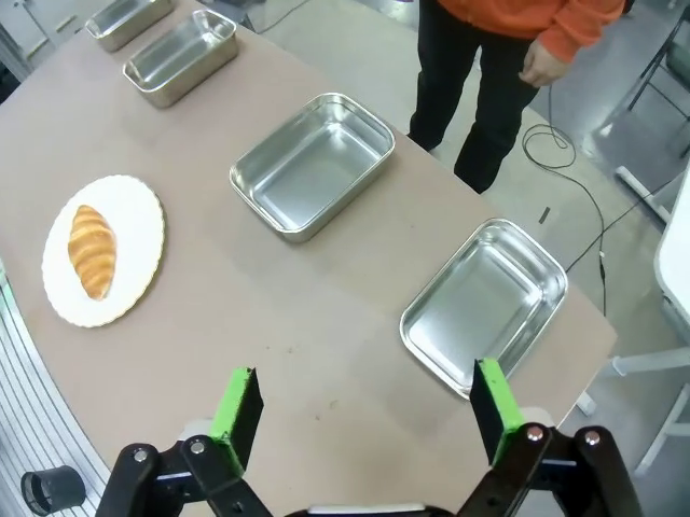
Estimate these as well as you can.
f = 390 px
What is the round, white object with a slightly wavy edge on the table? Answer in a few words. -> A white plate
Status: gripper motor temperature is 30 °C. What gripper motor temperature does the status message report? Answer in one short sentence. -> The gripper motor temperature is reported as 30 °C.
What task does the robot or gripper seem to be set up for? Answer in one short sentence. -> It seems to be set up to pick up or move food and containers on a table.
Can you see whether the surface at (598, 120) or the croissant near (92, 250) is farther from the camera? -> the surface at (598, 120)
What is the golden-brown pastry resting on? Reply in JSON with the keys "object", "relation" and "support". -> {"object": "croissant", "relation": "on", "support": "white plate"}
